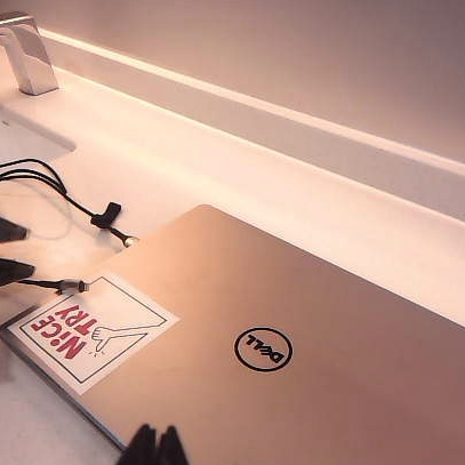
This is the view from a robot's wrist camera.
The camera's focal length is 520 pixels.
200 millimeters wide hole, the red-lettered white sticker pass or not yep
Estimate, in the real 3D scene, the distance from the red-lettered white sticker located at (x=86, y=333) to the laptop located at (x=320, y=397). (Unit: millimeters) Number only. 170
